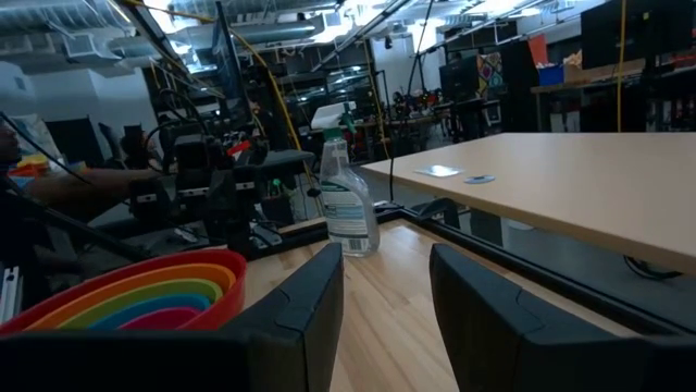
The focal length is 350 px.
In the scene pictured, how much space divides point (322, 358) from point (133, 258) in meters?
0.750

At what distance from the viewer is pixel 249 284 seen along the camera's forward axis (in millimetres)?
643

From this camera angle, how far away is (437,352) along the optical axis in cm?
38.5

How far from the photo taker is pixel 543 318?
6.1 cm

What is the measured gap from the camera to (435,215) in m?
0.741

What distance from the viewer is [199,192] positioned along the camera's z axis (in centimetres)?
56.4

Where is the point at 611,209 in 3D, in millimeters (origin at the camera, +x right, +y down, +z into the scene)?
(424, 20, 564)

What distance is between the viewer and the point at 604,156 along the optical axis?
2.909ft

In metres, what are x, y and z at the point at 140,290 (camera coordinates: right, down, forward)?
(-0.280, 0.125, 0.470)

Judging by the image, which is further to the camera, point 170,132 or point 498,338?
point 170,132

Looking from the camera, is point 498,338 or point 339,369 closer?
point 498,338

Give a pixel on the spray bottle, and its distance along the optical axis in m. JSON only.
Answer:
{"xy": [348, 201], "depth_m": 0.642}

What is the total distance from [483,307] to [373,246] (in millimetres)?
596

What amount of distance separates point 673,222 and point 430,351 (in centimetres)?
40.0

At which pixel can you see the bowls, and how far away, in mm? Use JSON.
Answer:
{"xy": [141, 294], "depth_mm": 465}

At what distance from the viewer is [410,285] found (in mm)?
529

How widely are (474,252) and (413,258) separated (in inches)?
4.03

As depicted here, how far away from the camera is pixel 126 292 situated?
464 millimetres
